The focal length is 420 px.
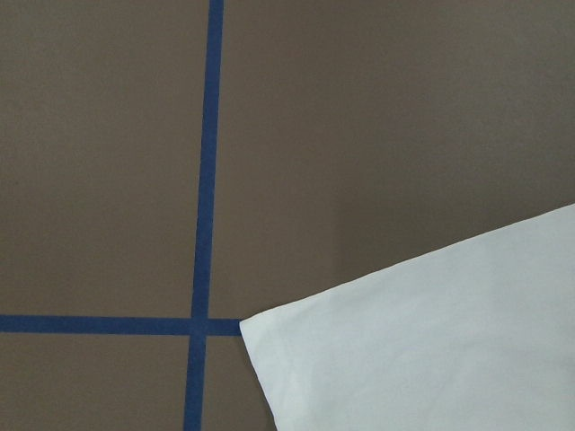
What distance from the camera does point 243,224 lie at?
0.717 ft

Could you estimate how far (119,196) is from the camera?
0.717 feet

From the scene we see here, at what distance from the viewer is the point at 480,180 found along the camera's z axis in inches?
9.05

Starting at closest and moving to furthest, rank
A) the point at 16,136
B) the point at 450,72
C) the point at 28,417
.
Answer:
the point at 28,417 < the point at 16,136 < the point at 450,72

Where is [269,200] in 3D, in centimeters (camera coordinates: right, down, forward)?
(-1.0, -0.9, 22.2)

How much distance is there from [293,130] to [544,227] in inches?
5.76

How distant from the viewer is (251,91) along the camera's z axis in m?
0.235

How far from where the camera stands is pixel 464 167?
9.11 inches

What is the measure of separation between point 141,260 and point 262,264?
0.061 metres

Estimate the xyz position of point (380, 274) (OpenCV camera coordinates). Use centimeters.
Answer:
(4.8, 2.9, 21.6)

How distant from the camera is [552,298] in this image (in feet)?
0.713

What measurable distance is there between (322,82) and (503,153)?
110 mm

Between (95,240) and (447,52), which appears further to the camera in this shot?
(447,52)

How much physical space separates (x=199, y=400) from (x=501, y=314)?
0.157m

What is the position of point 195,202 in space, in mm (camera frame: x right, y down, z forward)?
(-49, -8, 220)

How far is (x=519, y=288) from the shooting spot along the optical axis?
218mm

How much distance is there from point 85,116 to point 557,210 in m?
0.263

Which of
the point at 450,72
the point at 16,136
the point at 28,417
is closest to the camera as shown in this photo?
the point at 28,417

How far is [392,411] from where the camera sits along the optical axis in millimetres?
201

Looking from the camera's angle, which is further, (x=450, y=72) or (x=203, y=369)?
(x=450, y=72)

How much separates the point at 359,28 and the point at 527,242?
0.154 metres

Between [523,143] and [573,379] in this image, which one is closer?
[573,379]

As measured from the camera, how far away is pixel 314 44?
0.243 metres
